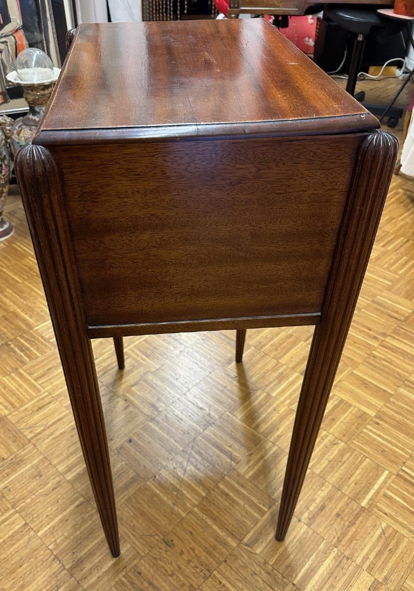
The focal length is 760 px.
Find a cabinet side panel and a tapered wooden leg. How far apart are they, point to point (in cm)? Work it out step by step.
Cabinet side panel: at (204, 226), depth ~ 101.3 cm
Tapered wooden leg: at (68, 318), depth ~ 105.0 cm
Offset across the image ~ 22.5 cm
Depth offset = 105.0 - 101.3 = 3.7 cm
Distance = sqrt(offset across the image**2 + depth offset**2) = sqrt(22.5**2 + 3.7**2) = 22.8 cm
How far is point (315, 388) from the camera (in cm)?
116.5
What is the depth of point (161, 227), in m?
1.01
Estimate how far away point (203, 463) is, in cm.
144.7
